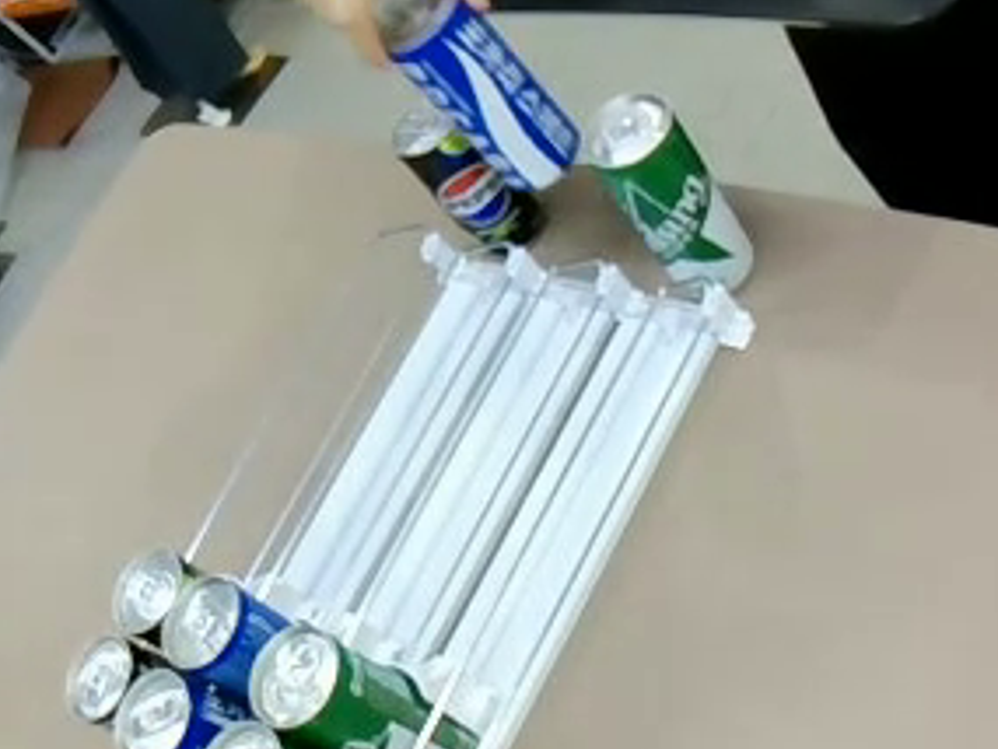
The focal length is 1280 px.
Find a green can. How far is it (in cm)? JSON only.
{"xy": [653, 166], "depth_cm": 63.9}
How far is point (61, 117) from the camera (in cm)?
309.5
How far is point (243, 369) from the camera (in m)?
0.935
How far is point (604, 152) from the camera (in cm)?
64.6
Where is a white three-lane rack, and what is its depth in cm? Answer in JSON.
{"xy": [463, 498], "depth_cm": 76.1}
